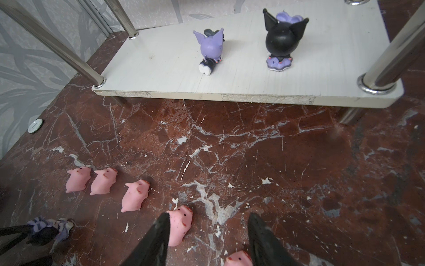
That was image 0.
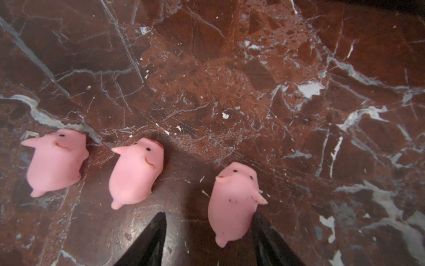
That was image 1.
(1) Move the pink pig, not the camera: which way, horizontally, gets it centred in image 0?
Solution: Right.
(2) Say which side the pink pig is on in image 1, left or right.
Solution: Left.
